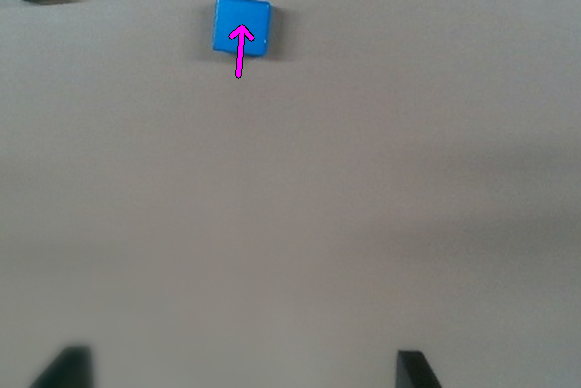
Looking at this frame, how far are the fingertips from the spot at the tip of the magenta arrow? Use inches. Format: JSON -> {"answer_in": 14.8}
